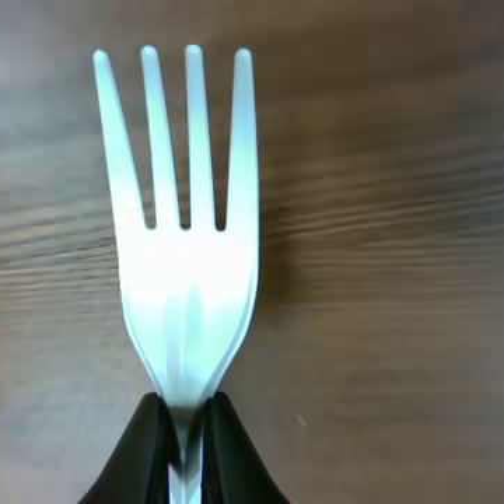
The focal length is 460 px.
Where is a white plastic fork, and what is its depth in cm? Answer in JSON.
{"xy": [186, 268], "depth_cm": 11.2}
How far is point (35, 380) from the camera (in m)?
0.129
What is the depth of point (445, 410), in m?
0.121
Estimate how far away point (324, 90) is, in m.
0.102
